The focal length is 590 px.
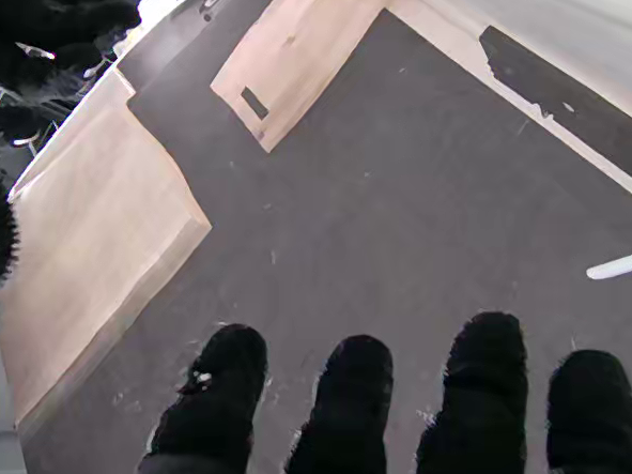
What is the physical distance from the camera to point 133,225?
1.006 m

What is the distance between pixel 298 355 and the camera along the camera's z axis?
78.7 centimetres

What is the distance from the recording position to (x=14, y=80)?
0.267 metres

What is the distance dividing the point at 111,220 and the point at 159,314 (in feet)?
0.726

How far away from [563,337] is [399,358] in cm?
18.0

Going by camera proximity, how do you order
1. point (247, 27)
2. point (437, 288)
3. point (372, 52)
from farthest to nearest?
point (247, 27)
point (372, 52)
point (437, 288)

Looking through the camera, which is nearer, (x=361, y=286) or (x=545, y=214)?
(x=545, y=214)

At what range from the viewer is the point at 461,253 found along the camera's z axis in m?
0.705

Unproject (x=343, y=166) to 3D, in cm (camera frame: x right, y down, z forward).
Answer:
(3.7, -9.9, 82.4)

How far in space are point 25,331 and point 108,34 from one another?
99.3cm

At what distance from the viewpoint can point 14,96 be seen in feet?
0.897

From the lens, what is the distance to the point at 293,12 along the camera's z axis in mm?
945

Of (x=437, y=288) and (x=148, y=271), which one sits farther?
(x=148, y=271)

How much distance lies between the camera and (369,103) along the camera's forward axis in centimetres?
82.5

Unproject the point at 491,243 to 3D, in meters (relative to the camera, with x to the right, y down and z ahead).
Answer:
(0.197, 0.007, 0.689)

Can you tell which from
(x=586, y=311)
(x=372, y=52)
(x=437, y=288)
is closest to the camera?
(x=586, y=311)

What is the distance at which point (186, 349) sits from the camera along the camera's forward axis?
35.16 inches

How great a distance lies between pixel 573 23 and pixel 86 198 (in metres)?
0.890

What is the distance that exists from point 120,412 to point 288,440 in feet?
1.103

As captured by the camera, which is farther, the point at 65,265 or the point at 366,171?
the point at 65,265

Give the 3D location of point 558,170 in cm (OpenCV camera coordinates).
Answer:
(26.4, -7.3, 67.0)

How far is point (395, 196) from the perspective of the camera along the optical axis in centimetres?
77.0

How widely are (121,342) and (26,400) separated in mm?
245
